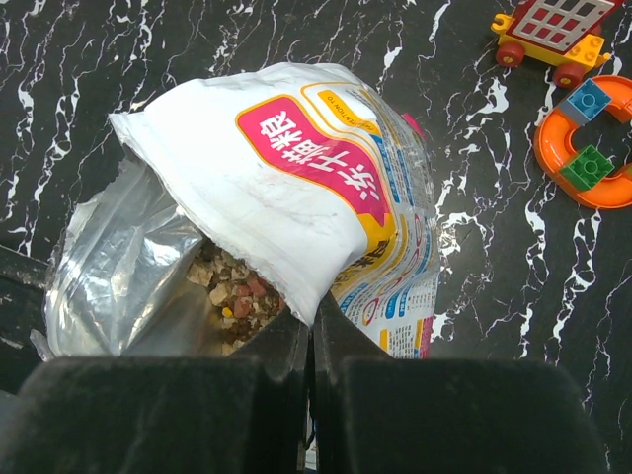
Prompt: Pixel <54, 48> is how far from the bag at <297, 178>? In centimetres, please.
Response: about 48.6 cm

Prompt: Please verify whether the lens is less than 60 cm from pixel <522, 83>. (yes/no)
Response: yes

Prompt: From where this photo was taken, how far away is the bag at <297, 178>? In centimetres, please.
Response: about 14.9 cm

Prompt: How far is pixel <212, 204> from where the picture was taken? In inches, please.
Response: about 5.5 in

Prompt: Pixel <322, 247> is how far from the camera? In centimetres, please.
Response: about 13.0 cm

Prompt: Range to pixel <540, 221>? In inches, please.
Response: about 16.2 in

